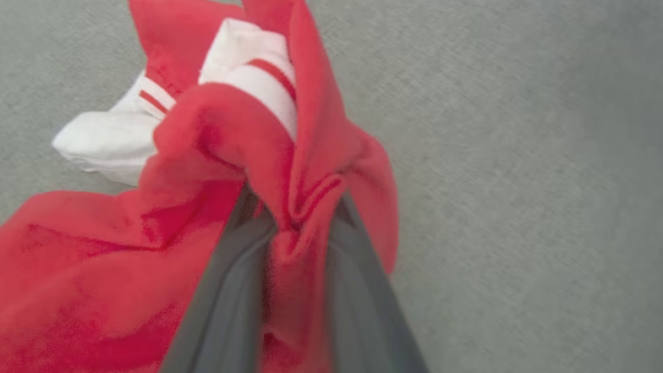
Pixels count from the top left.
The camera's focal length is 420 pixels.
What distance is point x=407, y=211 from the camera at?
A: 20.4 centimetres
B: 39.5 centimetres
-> A: 20.4 centimetres
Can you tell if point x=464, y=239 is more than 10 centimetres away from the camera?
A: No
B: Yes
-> B: Yes
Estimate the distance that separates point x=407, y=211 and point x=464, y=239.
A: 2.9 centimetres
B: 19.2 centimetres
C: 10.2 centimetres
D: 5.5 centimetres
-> A: 2.9 centimetres
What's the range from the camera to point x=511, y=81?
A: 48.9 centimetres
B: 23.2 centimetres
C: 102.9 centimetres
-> B: 23.2 centimetres
